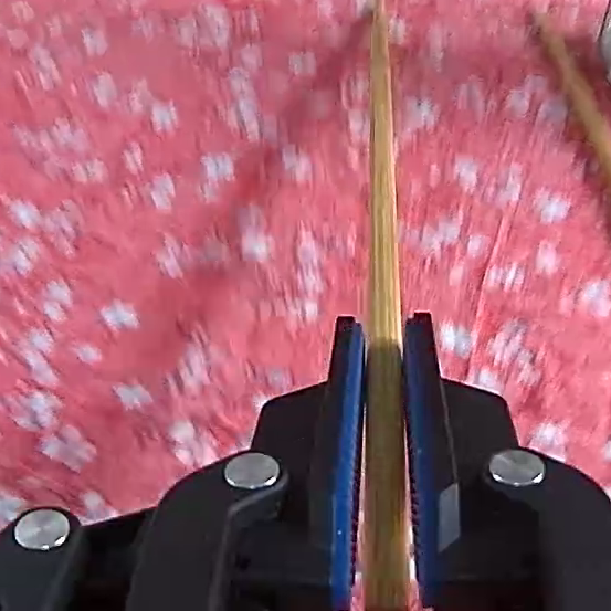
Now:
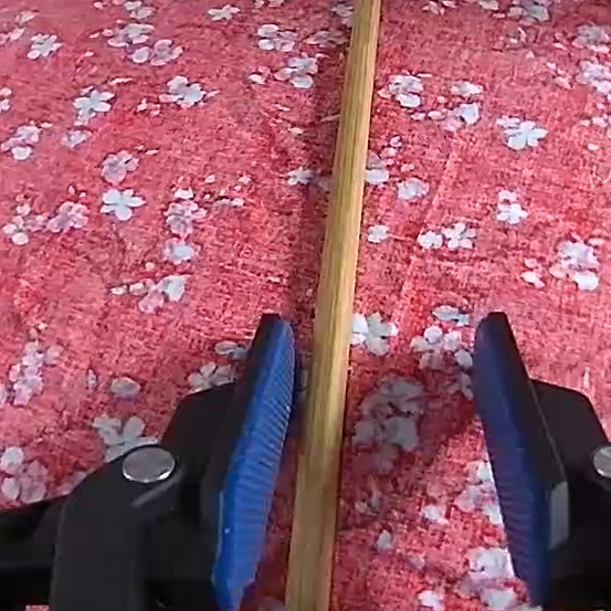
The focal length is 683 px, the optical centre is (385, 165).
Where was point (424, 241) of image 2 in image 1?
[489, 279]
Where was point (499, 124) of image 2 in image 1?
[536, 200]
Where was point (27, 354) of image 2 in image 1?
[189, 354]
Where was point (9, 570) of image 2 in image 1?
on the gripper
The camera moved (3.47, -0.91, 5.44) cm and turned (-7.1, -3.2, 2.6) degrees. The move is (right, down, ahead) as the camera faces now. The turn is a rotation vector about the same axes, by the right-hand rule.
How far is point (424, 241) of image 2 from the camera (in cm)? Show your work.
In image 1: (489, 279)
Lens distortion: small
Without the rotation = (489, 279) rotated by (7.1, 3.2, -2.6) degrees = (530, 188)
Disparity in x = 530 - 424 = 106 px
Pixels from centre = 530 - 385 = 145 px
Depth = (focal length · move right - pixels from centre · move ahead) / disparity = (683 · 3.47 - 145 · 5.44) / 106 = (2370.01 - 788.8) / 106 = 1581.21 / 106 = 14.9 cm
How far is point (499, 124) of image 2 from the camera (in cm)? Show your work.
In image 1: (536, 200)
Lens distortion: small
Without the rotation = (536, 200) rotated by (7.1, 3.2, -2.6) degrees = (576, 107)
Disparity in x = 576 - 499 = 77 px
Pixels from centre = 576 - 385 = 191 px
Depth = (focal length · move right - pixels from centre · move ahead) / disparity = (683 · 3.47 - 191 · 5.44) / 77 = (2370.01 - 1039.04) / 77 = 1330.97 / 77 = 17.3 cm
